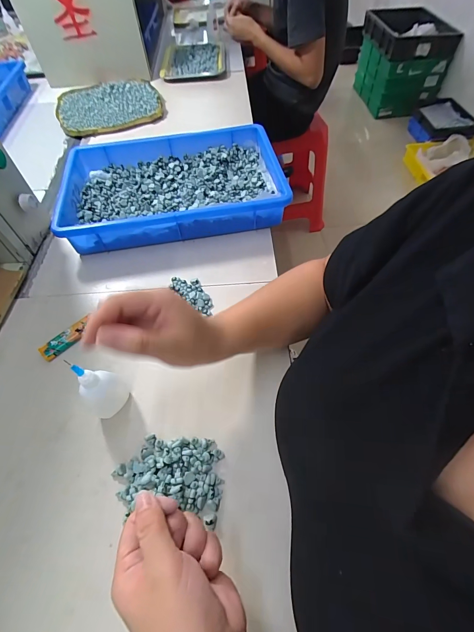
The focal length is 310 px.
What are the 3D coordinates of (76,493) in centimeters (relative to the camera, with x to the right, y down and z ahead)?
(-16.4, 18.1, 31.7)

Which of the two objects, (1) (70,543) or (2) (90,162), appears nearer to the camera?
(1) (70,543)

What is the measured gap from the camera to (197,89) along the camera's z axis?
91.3 centimetres

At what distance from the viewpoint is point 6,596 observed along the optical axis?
0.273m

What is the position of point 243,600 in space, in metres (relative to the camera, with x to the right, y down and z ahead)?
(0.006, 0.235, 0.256)

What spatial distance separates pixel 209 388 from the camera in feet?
1.228

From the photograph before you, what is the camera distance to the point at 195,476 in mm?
310

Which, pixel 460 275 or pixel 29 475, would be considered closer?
pixel 460 275

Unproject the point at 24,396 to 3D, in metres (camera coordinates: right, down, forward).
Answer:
(-0.255, 0.096, 0.371)

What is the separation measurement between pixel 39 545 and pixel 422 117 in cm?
283.5

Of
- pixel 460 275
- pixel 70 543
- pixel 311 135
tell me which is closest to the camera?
pixel 460 275

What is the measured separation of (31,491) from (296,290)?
0.350 m

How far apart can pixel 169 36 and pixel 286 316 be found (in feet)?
5.511

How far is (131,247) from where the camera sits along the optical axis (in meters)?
0.513

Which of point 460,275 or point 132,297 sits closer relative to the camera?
point 460,275

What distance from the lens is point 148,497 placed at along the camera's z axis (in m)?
0.236

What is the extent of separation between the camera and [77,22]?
823mm

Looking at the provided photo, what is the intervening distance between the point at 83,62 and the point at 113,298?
1.024m

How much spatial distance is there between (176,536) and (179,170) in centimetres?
60.0

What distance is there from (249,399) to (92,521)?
0.197m

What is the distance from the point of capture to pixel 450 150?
199.4 centimetres

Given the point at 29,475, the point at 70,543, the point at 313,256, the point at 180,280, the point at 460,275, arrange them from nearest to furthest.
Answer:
the point at 460,275
the point at 70,543
the point at 29,475
the point at 180,280
the point at 313,256

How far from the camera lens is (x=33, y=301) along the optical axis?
46.3 centimetres
